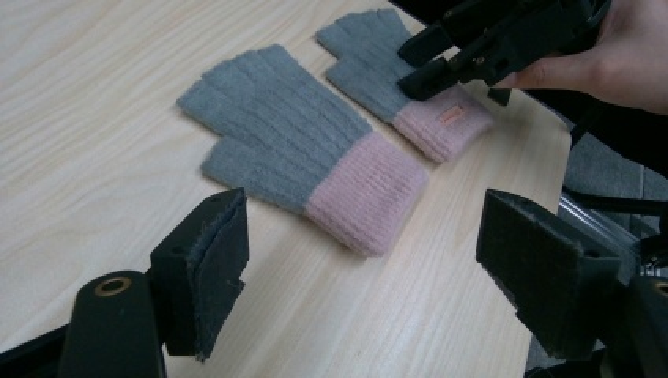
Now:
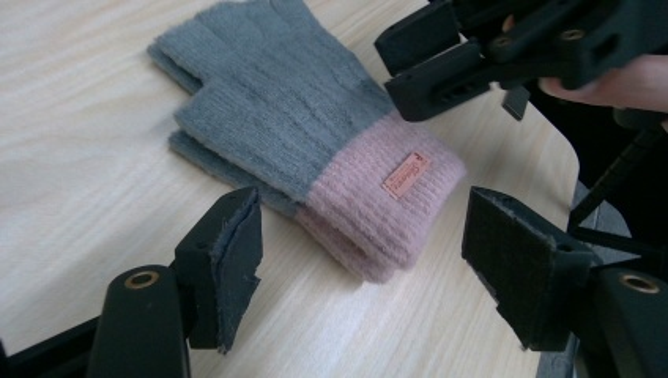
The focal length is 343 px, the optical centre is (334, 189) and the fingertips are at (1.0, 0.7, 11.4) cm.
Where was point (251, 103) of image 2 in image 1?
[250, 143]
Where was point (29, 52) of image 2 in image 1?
[98, 120]
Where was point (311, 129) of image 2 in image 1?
[300, 160]
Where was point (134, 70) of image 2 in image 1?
[170, 119]
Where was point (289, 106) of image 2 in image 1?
[280, 142]
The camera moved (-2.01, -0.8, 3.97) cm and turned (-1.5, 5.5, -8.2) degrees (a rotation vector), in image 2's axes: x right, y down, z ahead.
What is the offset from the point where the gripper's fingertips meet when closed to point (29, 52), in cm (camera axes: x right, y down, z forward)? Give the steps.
In image 1: (98, 120)
Lens distortion: small
With the camera's turn undone = (98, 120) rotated by (1.5, -5.5, 8.2) degrees = (58, 67)
Disparity in x = 58 - 29 = 29 px
Pixels from centre = 58 - 334 = -276 px
Depth = (focal length × move right - pixels from centre × move ahead) / disparity = (343 × (-2.01) - (-276) × 3.97) / 29 = (-689.43 - (-1095.72)) / 29 = 406.29 / 29 = 14.0 cm
Right of the camera = (x - centre x) × depth / focal length = (29 - 334) × 14.0 / 343 = -12.4 cm
Down from the camera = (y - centre y) × depth / focal length = (52 - 189) × 14.0 / 343 = -5.6 cm
From the fingertips = (right, down, depth) - fingertips = (-12.4, -5.6, 14.0) - (1.0, 0.7, 11.4) = (-13.4, -6.3, 2.6) cm
Is that point where the fingertips would close? no
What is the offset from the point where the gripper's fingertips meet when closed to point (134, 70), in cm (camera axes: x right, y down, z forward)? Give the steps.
In image 1: (170, 119)
Lens distortion: small
With the camera's turn undone = (170, 119) rotated by (1.5, -5.5, 8.2) degrees = (140, 79)
Disparity in y = 79 - 70 = 9 px, too small to triangulate
Depth ≈ 16.0 cm
Right of the camera = (x - centre x) × depth / focal length = (134 - 334) × 16.0 / 343 = -9.3 cm
Down from the camera = (y - centre y) × depth / focal length = (70 - 189) × 16.0 / 343 = -5.6 cm
From the fingertips = (right, down, depth) - fingertips = (-9.3, -5.6, 16.0) - (1.0, 0.7, 11.4) = (-10.3, -6.3, 4.6) cm
Is that point where the fingertips would close? no
